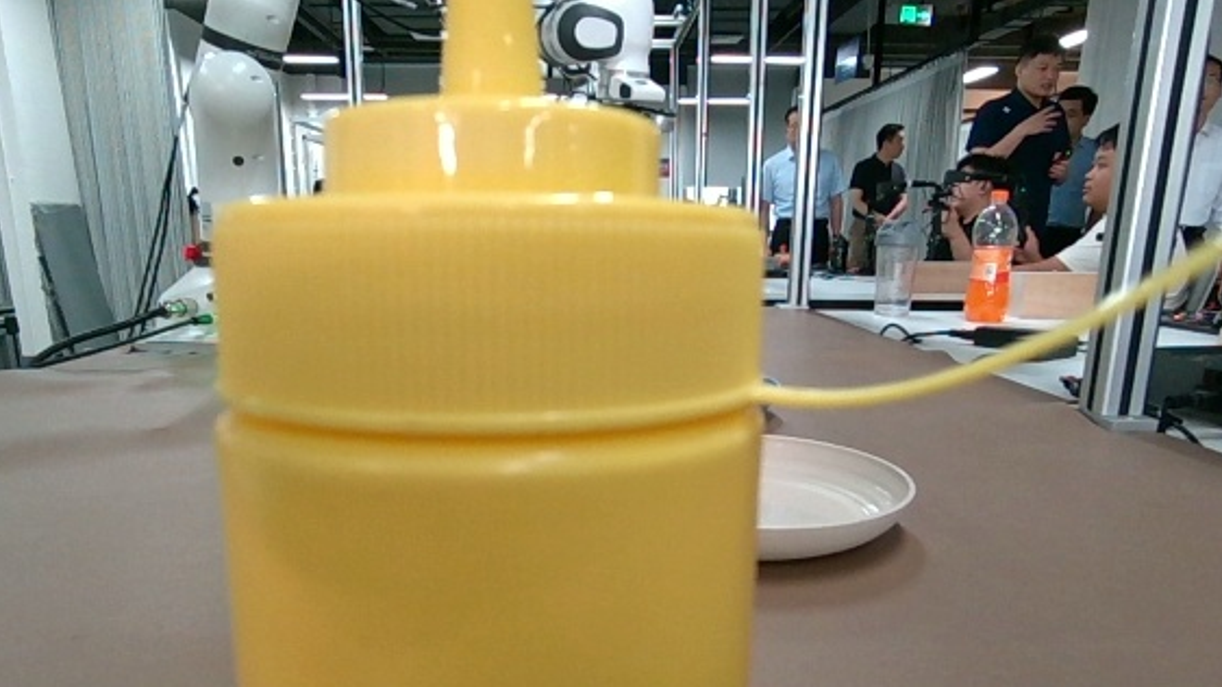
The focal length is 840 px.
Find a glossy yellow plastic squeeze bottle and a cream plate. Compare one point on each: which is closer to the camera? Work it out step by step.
Glossy yellow plastic squeeze bottle: pixel (488, 435), depth: about 7.6 cm
Cream plate: pixel (827, 501), depth: about 50.4 cm
Depths: 7.6 < 50.4
Closer to the camera: glossy yellow plastic squeeze bottle
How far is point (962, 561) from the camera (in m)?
0.43
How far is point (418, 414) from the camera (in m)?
0.08
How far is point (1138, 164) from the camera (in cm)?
70.0
